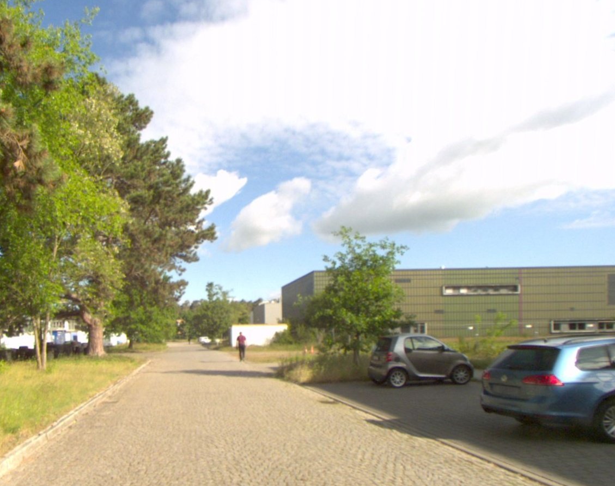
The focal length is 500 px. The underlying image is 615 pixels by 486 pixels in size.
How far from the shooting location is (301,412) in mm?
10728

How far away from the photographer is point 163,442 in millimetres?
7108

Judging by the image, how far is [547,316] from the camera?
79.1m

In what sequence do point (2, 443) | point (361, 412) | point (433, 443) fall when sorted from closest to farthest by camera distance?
point (2, 443) < point (433, 443) < point (361, 412)

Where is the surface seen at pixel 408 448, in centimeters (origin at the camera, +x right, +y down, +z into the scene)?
(148, 311, 766)

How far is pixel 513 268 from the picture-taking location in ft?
259

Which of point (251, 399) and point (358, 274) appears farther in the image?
point (358, 274)

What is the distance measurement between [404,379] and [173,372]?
1091 centimetres

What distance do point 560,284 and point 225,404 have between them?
77.5 metres

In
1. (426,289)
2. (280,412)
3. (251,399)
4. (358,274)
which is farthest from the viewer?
(426,289)

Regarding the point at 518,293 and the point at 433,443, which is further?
the point at 518,293

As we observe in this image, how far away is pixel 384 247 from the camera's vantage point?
18939 mm

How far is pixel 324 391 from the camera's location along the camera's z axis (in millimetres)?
15240

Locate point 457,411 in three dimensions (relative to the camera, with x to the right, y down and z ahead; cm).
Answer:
(313, 365, 1129)

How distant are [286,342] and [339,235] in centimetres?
3636

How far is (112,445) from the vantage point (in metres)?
6.88

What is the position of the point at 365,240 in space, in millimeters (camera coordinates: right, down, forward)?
(1818, -8, 18842)

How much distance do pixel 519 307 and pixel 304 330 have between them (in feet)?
122

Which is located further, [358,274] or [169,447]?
[358,274]

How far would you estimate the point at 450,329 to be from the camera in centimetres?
7553

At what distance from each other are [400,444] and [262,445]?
223 centimetres

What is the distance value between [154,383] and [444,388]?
372 inches

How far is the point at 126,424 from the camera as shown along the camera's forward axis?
8.63 metres
